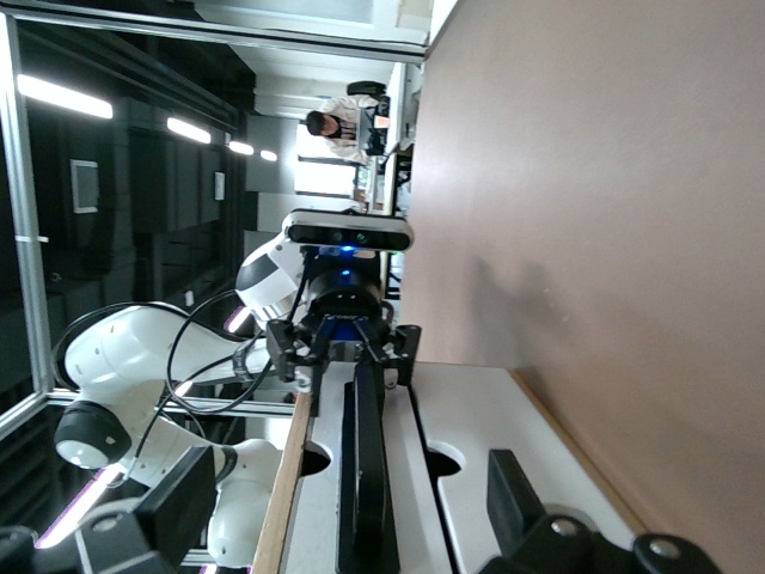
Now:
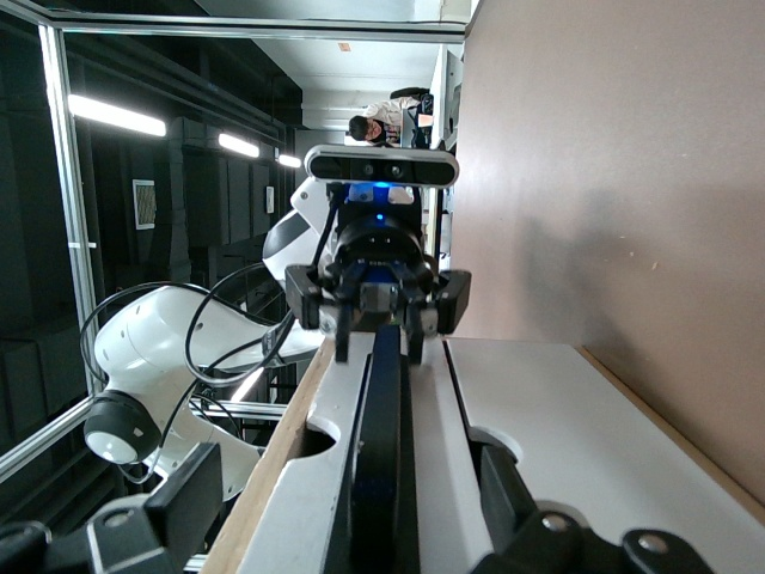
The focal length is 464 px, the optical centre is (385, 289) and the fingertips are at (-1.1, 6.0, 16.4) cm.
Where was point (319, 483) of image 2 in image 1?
[324, 494]
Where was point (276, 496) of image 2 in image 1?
[296, 504]
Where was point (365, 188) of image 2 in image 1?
[333, 247]
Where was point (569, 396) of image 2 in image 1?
[501, 415]
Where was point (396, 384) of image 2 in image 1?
[376, 425]
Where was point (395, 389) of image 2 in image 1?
[376, 429]
